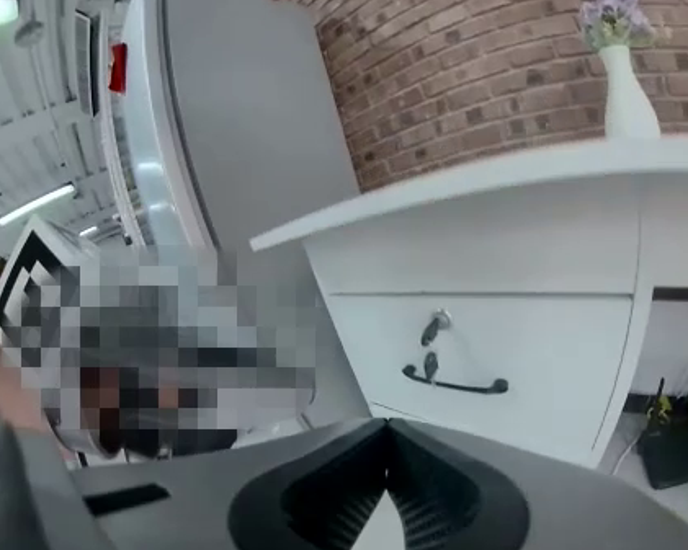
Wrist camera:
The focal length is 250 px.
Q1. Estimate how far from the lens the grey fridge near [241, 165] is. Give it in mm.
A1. 524 millimeters

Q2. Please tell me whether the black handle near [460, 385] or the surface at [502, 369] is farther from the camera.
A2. The black handle near [460, 385]

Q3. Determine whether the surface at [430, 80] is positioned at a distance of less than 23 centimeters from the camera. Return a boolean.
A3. False

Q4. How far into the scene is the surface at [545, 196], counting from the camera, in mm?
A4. 117 millimeters

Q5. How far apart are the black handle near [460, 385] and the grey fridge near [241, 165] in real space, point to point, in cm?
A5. 58.1 centimeters

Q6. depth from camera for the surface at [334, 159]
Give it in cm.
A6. 72.6 centimeters

